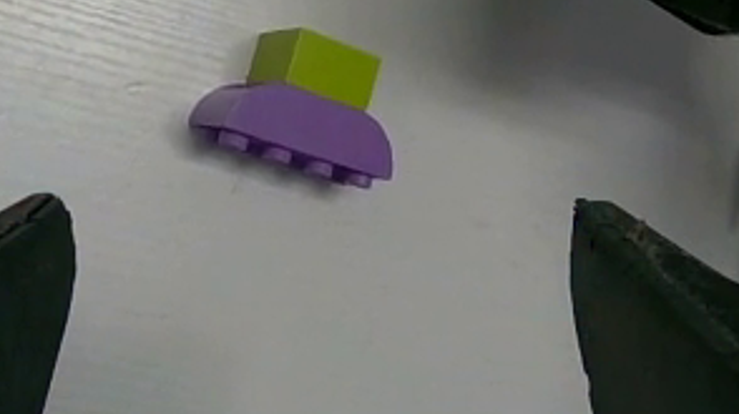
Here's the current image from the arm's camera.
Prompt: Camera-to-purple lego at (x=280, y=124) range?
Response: 31.3 centimeters or so.

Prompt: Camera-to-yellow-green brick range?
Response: 31.8 centimeters or so.

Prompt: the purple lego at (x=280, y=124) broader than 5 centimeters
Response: No

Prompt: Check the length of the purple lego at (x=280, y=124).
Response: Around 6.5 centimeters, longest side.

